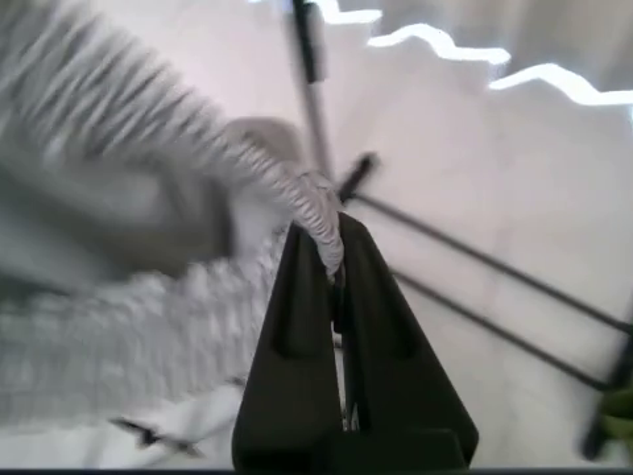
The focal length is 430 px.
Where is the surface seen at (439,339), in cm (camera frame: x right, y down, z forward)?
(27.4, 23.0, 97.4)

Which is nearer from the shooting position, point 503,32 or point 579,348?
point 579,348

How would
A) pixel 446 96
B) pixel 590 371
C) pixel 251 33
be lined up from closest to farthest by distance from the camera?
pixel 590 371 → pixel 446 96 → pixel 251 33

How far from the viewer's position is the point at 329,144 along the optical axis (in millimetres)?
1266

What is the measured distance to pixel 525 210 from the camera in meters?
1.097

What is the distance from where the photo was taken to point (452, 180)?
1.162m

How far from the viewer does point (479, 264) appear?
1.041 metres

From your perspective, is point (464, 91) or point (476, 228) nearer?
point (476, 228)

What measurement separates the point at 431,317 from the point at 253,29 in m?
1.186

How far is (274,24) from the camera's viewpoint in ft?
5.019

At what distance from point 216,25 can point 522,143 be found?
1140 mm

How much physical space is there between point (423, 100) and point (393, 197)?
34.7cm

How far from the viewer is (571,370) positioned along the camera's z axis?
91.5cm

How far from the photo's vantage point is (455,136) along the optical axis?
48.07 inches

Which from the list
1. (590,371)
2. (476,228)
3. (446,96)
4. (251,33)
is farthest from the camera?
(251,33)

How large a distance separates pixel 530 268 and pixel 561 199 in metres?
0.211

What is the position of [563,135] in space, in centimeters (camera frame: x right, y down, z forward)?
(66.2, -27.5, 118.0)

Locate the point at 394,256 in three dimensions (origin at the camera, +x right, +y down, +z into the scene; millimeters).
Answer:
(192, 48, 1078)

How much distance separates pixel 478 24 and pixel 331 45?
458mm

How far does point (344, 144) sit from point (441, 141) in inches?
10.63

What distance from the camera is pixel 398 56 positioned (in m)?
1.384

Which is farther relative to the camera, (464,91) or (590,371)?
(464,91)

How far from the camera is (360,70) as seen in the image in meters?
1.378
